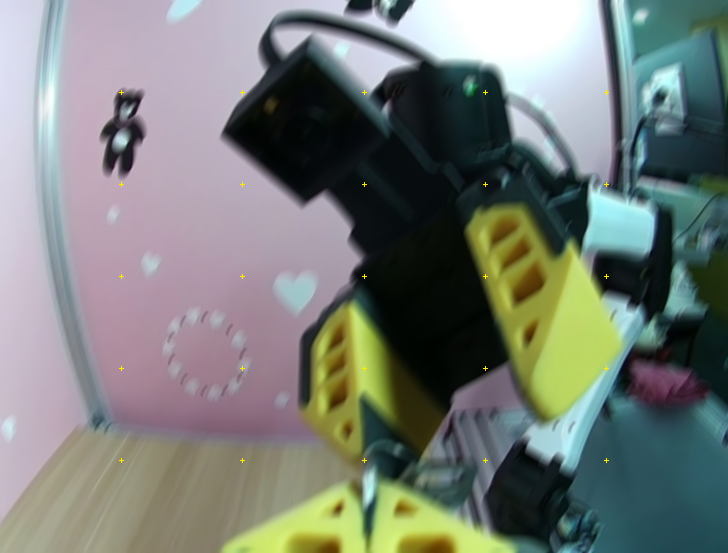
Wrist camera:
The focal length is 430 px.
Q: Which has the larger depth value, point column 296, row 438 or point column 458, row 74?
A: point column 296, row 438
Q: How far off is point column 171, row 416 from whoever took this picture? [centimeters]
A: 75.3 cm
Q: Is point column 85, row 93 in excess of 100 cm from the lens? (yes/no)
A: no
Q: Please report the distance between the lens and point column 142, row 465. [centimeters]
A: 58.8 cm
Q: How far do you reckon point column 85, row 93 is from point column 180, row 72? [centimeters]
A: 21.5 cm
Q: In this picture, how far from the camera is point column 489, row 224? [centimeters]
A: 13.3 cm
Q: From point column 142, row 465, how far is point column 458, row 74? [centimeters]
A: 71.0 cm
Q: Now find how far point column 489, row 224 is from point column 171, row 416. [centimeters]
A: 80.6 cm
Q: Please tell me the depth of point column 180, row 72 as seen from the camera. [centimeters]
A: 59.0 cm
